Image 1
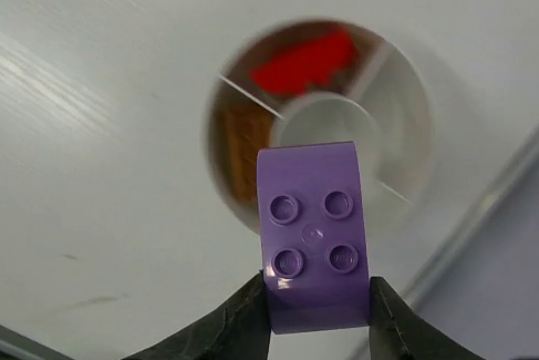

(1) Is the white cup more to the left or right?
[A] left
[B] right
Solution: B
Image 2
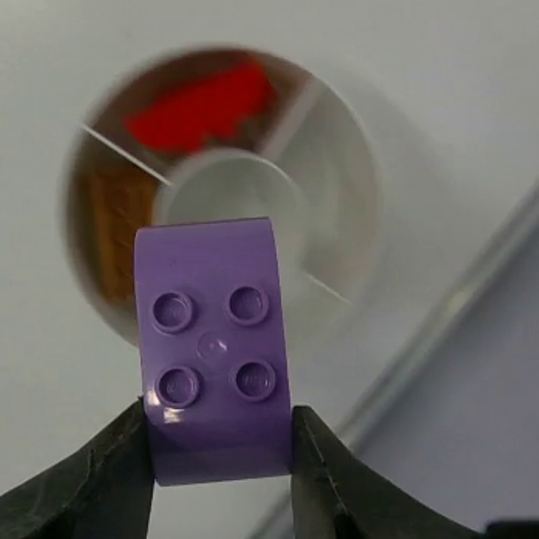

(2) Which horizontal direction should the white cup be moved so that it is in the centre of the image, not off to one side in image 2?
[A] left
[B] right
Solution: A
